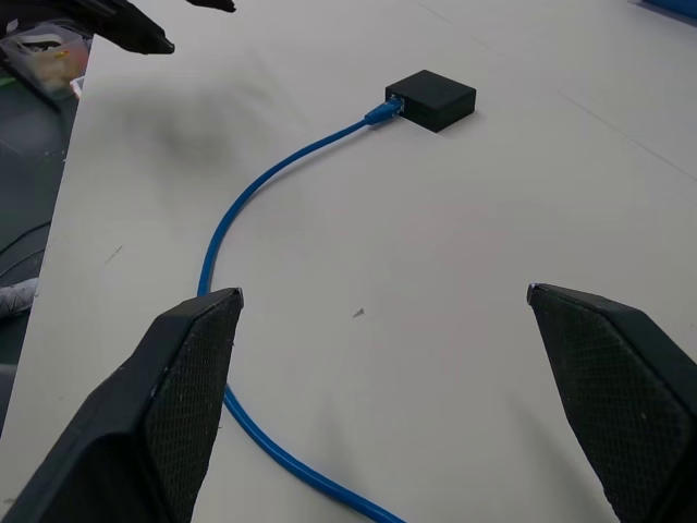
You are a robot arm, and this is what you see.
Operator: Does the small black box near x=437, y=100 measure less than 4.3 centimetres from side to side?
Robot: no
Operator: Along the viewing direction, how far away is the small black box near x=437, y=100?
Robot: 30.4 centimetres
